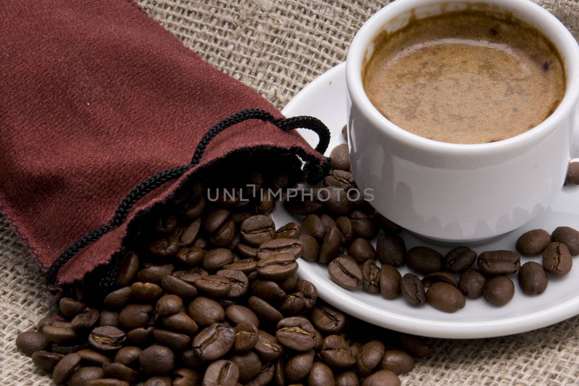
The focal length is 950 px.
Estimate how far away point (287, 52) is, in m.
0.34
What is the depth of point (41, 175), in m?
0.26
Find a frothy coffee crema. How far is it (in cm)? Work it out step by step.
Location: (465, 77)
Edges: (362, 75), (564, 79)
Span in the image = √((564 - 362)² + (79 - 75)²) = 202 px
Real span ≈ 5.6 cm
Depth = focal length · real span / span in the image = 950 · 5.6 / 202 = 26.3 cm
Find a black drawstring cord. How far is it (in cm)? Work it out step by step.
Location: (178, 171)
Edges: (46, 273), (315, 118)
Span in the image = √((315 - 46)² + (273 - 118)²) = 310 px
Real span ≈ 8.4 cm
Depth = focal length · real span / span in the image = 950 · 8.4 / 310 = 25.7 cm
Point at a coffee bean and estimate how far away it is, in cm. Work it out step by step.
Location: (498, 262)
Edges: (476, 262), (520, 262)
Span in the image = 520 - 476 = 44 px
Real span ≈ 1.2 cm
Depth = focal length · real span / span in the image = 950 · 1.2 / 44 = 25.9 cm
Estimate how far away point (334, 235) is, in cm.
26.1
